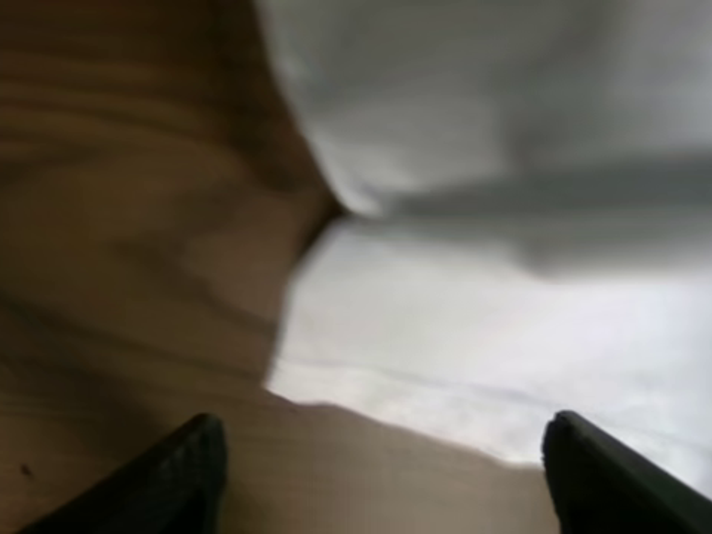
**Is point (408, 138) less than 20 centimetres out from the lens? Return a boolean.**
True

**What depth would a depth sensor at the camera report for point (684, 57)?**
About 11 centimetres.

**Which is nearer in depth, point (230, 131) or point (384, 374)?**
Point (230, 131).

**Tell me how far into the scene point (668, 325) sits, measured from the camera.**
About 14 centimetres.

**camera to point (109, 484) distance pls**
About 7 centimetres.

